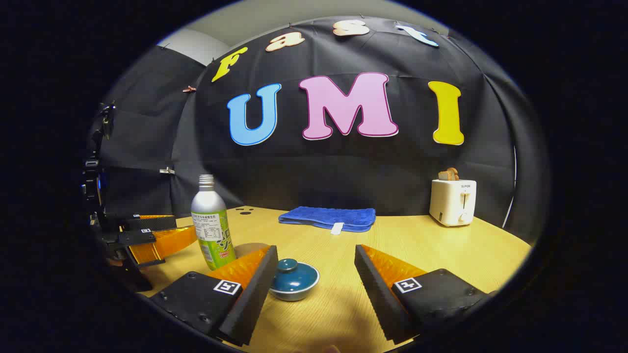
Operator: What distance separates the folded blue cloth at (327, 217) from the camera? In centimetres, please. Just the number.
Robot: 57.0
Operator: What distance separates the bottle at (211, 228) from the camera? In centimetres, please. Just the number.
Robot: 17.3
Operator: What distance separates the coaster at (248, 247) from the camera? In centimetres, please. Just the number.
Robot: 30.4
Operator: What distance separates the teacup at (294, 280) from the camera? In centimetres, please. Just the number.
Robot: 14.7
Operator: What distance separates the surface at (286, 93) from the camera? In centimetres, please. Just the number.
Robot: 59.8
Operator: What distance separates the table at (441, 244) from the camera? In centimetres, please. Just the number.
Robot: 26.2
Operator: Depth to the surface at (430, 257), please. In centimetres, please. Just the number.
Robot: 22.7
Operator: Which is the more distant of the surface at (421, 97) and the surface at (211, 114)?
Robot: surface at (211, 114)
